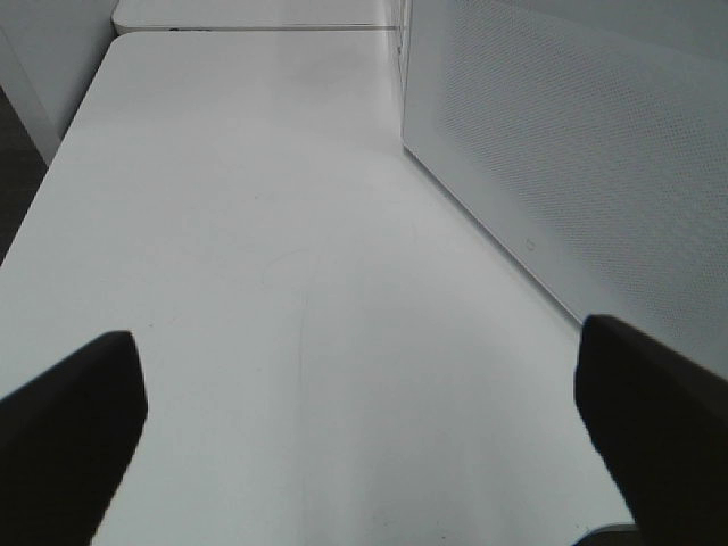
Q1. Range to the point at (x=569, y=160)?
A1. About 14 inches.

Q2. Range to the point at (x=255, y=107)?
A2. About 24 inches.

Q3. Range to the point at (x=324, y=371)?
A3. About 16 inches.

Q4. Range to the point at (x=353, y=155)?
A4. About 22 inches.

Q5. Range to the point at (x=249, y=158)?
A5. About 22 inches.

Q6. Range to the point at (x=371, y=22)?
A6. About 28 inches.

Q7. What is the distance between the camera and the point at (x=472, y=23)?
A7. About 15 inches.

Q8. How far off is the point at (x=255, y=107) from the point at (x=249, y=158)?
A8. About 3 inches.

